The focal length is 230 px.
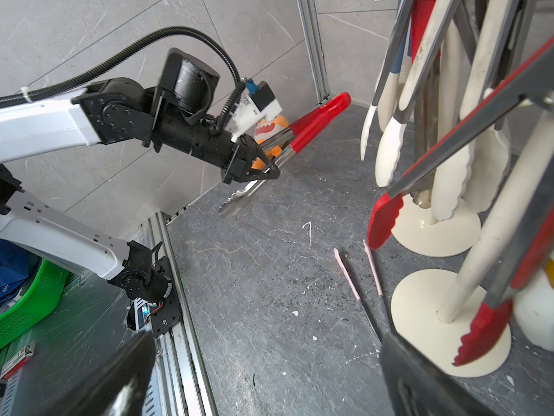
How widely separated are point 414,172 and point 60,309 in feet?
3.088

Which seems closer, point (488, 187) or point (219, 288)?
point (488, 187)

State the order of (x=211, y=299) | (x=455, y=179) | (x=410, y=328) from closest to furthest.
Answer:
1. (x=455, y=179)
2. (x=410, y=328)
3. (x=211, y=299)

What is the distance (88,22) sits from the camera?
0.499m

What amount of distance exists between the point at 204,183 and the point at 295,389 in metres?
0.650

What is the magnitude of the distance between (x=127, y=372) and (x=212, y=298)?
0.469m

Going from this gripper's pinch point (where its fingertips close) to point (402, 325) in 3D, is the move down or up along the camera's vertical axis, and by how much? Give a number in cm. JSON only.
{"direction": "down", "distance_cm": 11.6}

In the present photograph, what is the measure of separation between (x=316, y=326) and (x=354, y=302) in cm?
7.5

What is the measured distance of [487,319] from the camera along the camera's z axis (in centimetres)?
15.6

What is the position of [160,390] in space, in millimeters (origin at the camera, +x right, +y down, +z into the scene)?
(-221, 321, 433)

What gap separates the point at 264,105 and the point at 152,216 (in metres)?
0.618

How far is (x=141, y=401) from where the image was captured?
84 mm

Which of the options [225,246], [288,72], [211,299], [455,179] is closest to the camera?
[455,179]

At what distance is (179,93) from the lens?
296 mm

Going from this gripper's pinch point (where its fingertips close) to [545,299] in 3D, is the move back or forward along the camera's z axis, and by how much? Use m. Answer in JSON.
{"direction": "forward", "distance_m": 0.031}

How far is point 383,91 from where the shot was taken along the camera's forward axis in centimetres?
27.9

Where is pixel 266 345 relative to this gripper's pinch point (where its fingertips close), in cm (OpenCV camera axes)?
(-1.8, 17.8, 32.1)

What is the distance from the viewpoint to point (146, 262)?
50.1 cm

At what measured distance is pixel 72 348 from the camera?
1.859ft

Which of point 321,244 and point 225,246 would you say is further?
point 225,246

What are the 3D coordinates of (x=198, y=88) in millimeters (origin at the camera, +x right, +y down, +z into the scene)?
(-102, -144, 297)

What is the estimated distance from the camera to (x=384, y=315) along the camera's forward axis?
37.9 centimetres

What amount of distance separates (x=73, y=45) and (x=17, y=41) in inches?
3.63

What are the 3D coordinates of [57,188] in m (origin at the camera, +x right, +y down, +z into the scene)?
(-0.600, -0.049, 0.618)

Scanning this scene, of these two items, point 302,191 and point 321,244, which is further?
point 302,191

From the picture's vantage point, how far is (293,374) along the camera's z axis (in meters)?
0.375

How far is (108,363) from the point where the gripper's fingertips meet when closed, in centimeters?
5.7
